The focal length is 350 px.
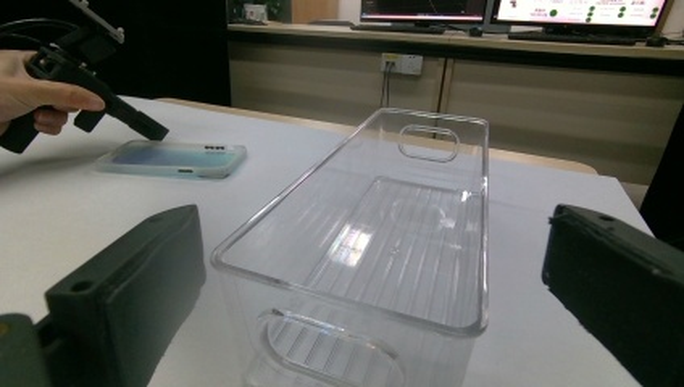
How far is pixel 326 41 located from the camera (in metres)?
1.18

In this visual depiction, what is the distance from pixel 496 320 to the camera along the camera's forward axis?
204mm

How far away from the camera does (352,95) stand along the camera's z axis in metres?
1.60

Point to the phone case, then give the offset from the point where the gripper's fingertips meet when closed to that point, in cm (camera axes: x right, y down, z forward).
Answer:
[173, 160], offset (-19.3, -4.2, 27.2)

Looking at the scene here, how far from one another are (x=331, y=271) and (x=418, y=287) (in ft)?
0.19

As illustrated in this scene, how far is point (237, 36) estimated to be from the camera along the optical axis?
1285 mm

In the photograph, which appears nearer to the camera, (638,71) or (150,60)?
(638,71)

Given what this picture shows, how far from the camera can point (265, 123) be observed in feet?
1.72

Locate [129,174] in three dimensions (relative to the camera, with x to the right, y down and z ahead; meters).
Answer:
(-0.218, -0.018, 0.360)

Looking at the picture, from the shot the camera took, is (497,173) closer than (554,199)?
No

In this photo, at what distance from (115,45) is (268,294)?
1.297ft

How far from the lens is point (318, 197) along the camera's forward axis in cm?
22.4

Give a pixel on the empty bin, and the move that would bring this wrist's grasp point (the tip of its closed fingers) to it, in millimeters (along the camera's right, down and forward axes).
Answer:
[379,234], offset (22, 27, 167)

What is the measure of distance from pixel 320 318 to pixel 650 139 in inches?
66.25

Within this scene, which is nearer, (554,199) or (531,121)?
(554,199)

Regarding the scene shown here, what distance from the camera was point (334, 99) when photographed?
64.29 inches

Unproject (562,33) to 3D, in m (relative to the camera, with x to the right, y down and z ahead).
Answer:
(0.950, -0.688, 1.496)

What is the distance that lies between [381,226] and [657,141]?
1552mm

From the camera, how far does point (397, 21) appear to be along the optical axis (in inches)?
69.47
